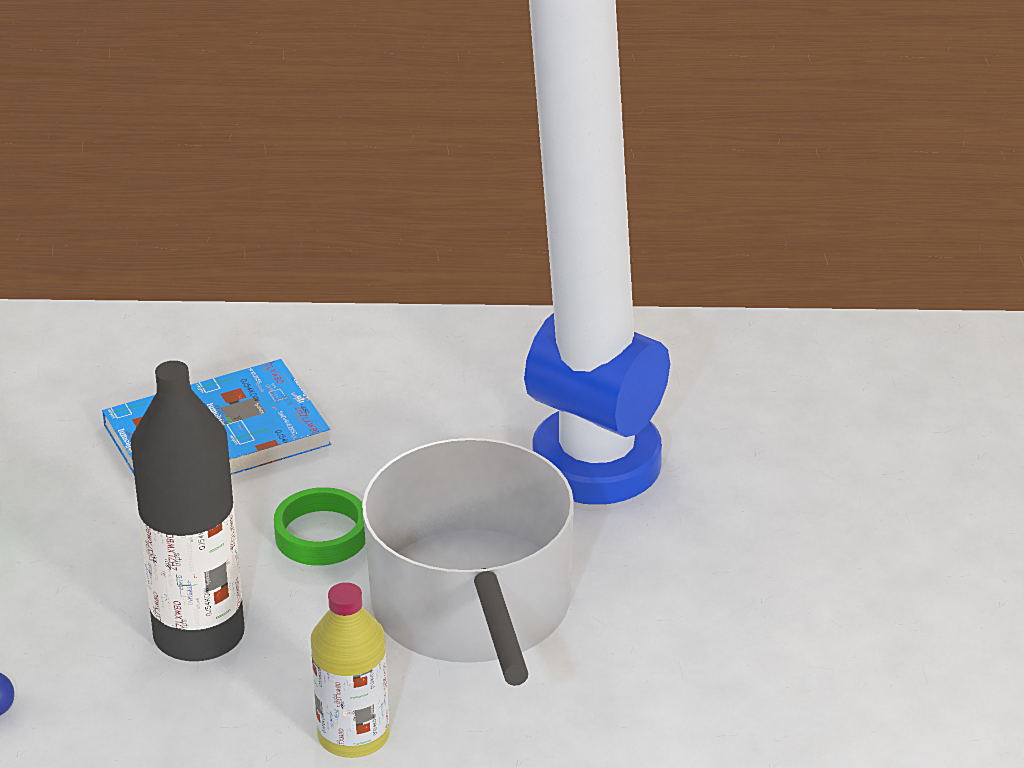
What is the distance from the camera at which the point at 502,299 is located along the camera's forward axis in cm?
452.9

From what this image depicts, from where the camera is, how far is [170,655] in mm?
2780

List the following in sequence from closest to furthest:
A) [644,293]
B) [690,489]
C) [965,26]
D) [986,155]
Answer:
[690,489] → [644,293] → [986,155] → [965,26]

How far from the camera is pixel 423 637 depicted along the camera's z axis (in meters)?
2.763

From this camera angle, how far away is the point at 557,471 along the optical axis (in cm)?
281.4

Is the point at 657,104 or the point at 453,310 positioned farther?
the point at 657,104

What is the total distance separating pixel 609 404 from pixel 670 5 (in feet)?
8.146

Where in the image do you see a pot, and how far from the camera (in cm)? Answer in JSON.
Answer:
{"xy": [470, 529], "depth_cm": 291.9}

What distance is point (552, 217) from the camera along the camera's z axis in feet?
9.097

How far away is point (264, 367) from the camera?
3111 mm

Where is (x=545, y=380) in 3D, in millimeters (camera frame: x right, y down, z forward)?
(33, -3, 2908)

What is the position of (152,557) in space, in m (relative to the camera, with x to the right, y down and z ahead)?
(-0.333, 0.161, 2.714)

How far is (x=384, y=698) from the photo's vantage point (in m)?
2.653

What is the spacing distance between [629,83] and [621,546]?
2.241 m

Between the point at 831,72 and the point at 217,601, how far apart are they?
2567 millimetres

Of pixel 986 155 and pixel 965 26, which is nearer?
pixel 986 155

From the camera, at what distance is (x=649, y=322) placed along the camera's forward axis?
320.2 centimetres

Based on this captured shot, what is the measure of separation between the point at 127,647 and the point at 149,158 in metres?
2.177
